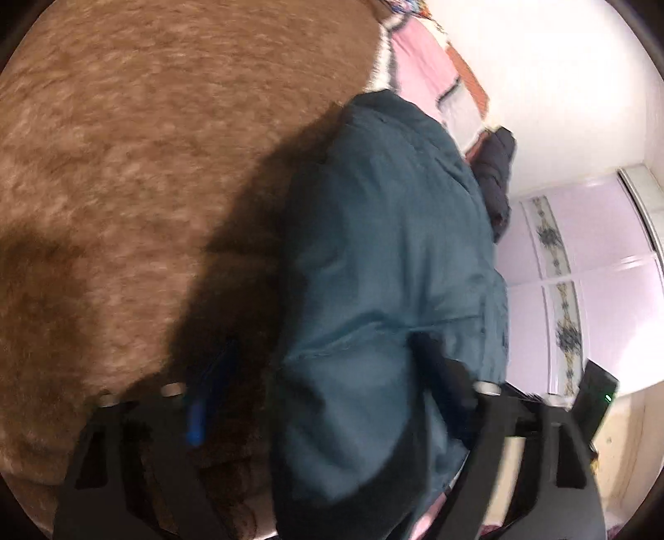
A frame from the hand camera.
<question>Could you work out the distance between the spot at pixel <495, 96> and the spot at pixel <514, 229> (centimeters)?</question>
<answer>approx. 105.4 centimeters</answer>
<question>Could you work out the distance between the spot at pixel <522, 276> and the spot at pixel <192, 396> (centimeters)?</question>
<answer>approx. 202.9 centimeters</answer>
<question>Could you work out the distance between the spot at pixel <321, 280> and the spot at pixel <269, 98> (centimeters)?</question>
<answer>approx. 11.3 centimeters</answer>
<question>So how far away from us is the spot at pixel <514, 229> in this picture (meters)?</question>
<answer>approx. 1.650 meters</answer>
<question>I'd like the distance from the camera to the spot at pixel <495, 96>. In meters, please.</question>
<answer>approx. 1.042 meters</answer>
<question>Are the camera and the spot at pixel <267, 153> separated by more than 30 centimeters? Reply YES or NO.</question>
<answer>NO</answer>
